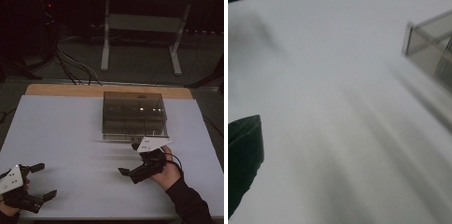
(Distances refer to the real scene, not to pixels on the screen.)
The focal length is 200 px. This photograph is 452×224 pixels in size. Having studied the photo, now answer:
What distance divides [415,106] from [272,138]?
161 millimetres

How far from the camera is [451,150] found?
0.642ft

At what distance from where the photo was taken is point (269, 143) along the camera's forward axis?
212 mm

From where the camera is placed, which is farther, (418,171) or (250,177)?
(418,171)

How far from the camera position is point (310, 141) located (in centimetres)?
21.0

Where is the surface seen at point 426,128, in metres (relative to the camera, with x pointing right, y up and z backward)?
(0.091, -0.017, -0.212)

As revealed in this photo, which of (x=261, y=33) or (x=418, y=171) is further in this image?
(x=261, y=33)

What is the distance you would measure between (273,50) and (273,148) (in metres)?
0.167

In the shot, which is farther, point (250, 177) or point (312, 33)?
point (312, 33)

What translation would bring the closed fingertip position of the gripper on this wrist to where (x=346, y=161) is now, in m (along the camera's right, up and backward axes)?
(-0.003, -0.041, -0.083)

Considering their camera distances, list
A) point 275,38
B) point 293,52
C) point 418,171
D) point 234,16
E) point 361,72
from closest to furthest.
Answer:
point 418,171, point 361,72, point 293,52, point 275,38, point 234,16

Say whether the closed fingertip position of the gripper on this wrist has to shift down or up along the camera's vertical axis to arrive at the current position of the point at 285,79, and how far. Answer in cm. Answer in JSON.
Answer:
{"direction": "up", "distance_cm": 4.9}

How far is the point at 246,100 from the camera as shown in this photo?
0.818 feet

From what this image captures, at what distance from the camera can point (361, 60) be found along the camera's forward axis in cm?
28.2

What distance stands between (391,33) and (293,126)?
0.704 feet

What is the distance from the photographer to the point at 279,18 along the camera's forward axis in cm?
35.9

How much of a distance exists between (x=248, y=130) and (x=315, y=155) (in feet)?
0.428

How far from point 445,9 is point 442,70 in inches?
10.77

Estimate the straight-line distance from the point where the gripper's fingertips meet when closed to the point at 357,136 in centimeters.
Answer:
10.0

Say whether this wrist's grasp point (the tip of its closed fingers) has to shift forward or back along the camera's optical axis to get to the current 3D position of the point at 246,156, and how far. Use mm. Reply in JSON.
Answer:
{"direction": "back", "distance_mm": 39}

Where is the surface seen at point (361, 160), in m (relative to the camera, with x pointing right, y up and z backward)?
(0.021, -0.046, -0.195)

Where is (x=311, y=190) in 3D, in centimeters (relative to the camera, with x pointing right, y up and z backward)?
(-2.5, -7.0, -18.0)

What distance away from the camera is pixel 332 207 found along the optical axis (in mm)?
171

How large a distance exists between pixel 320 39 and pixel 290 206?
0.241 m

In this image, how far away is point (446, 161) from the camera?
0.189 meters

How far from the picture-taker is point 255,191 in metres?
0.182

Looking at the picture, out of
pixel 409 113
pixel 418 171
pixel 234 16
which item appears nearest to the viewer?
pixel 418 171
